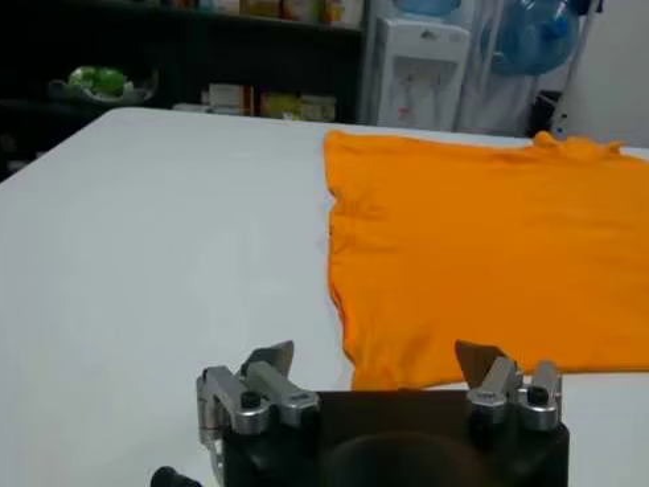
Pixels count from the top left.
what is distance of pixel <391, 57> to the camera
4.9 feet
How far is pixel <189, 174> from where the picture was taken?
1.6 feet
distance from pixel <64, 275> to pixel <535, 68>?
5.4 feet
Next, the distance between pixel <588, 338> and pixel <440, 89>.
4.7 feet
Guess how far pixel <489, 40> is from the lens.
5.1 feet
